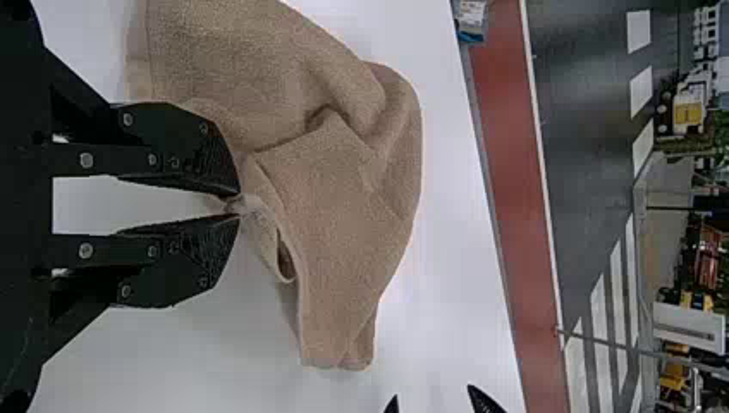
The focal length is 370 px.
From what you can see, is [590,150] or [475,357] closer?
[475,357]

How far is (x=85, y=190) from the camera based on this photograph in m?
0.241

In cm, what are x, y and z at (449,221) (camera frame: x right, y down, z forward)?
(12.5, 2.4, 55.1)

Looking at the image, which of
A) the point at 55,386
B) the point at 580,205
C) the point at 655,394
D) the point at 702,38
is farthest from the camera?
the point at 702,38

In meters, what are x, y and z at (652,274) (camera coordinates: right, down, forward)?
(5.195, 1.254, 6.652)

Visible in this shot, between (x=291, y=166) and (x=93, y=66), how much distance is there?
0.144m

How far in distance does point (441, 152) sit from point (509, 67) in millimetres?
2369

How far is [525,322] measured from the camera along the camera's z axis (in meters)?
2.833

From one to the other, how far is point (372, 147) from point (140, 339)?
22.6 cm

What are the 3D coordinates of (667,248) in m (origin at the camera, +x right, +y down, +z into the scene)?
(6.473, 0.932, 7.863)

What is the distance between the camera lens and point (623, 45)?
5050 millimetres

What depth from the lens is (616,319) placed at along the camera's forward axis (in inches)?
196.73

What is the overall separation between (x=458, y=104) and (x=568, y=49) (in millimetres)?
3582

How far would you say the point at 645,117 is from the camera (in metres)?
6.355

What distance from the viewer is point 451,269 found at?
558mm

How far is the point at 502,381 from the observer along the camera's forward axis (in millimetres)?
693

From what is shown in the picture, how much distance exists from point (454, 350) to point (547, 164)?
2946 mm

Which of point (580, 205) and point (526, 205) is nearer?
point (526, 205)

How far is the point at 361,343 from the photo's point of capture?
0.412 m

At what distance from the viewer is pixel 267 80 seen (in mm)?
267

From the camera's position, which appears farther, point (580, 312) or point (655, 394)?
point (655, 394)

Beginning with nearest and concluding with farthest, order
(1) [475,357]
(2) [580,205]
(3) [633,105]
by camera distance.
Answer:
(1) [475,357], (2) [580,205], (3) [633,105]

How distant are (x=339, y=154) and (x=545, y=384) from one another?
3.649 meters
